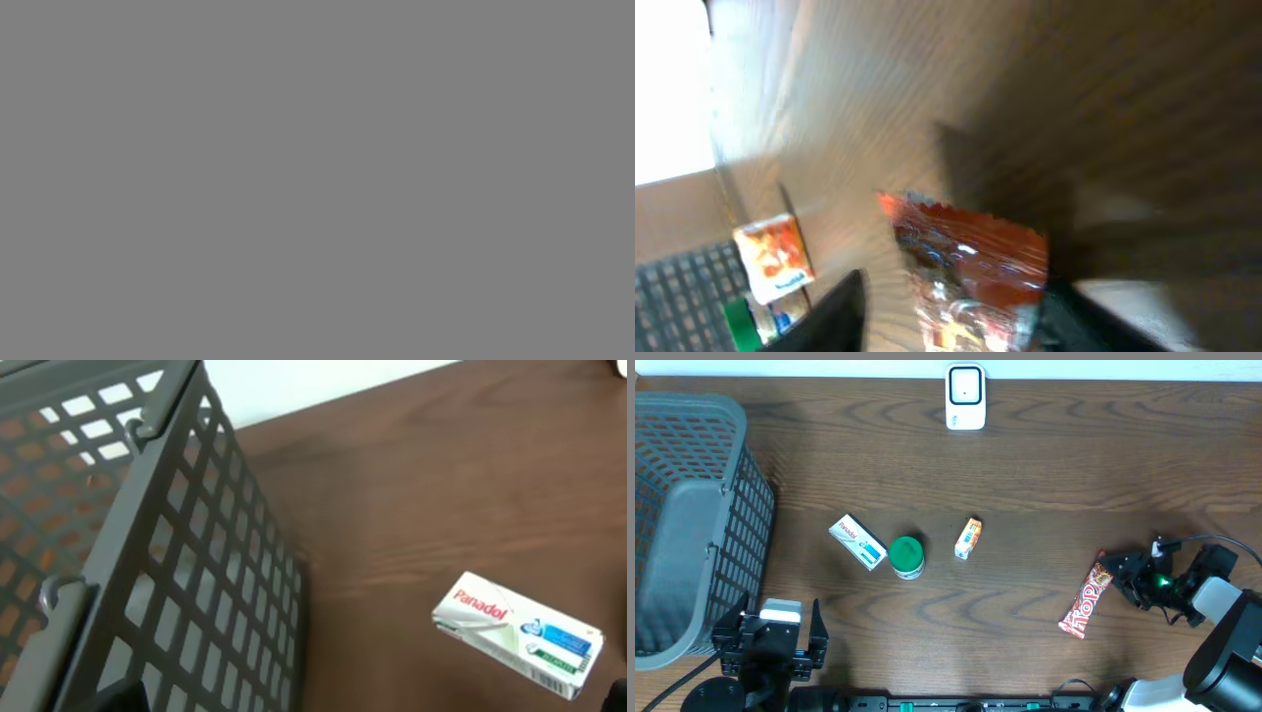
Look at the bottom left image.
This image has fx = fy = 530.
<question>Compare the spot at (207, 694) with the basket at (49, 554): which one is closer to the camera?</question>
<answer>The spot at (207, 694).</answer>
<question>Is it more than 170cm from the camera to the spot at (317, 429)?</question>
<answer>No.</answer>
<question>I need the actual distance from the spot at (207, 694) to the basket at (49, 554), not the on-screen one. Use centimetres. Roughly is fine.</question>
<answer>31cm.</answer>
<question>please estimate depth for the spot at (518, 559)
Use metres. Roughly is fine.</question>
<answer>0.45m.</answer>
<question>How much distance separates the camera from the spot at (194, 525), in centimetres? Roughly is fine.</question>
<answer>32cm.</answer>
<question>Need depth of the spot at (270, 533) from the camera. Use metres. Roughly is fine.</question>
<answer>0.43m.</answer>
